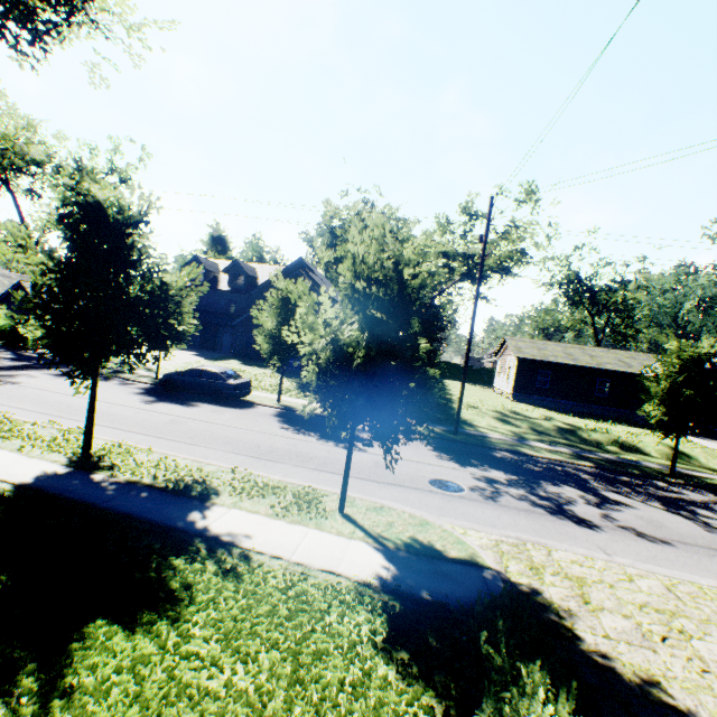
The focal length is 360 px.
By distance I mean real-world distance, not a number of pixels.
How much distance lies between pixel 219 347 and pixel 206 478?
3666cm

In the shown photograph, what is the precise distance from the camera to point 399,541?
720 cm

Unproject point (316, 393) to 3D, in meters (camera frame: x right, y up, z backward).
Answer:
(-0.82, -0.69, -6.99)

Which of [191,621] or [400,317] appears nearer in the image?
[191,621]

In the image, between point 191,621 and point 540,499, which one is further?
point 540,499

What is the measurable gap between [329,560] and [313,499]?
2.33 meters

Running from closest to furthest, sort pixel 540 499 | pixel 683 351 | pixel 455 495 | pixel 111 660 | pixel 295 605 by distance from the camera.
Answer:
pixel 111 660, pixel 295 605, pixel 455 495, pixel 540 499, pixel 683 351

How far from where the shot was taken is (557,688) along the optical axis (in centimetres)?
386

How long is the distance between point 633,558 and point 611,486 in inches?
251

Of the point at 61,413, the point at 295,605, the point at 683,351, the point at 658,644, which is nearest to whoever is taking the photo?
the point at 295,605

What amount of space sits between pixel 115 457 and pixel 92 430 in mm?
1014

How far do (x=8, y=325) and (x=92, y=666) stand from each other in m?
33.3

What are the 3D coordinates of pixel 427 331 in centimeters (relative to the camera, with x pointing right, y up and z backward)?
(346, 138, -1802)

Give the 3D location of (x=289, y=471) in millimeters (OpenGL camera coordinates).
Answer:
(-2006, -3278, -10438)

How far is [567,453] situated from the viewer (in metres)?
17.8

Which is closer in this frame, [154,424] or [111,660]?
[111,660]

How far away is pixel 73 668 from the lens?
3492mm

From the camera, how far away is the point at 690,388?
1512cm

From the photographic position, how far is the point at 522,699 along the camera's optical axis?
11.8 ft

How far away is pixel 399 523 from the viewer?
7953 millimetres

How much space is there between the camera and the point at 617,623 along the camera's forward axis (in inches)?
227

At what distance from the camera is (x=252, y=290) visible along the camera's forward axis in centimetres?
3884

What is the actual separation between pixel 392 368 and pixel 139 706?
5.63m
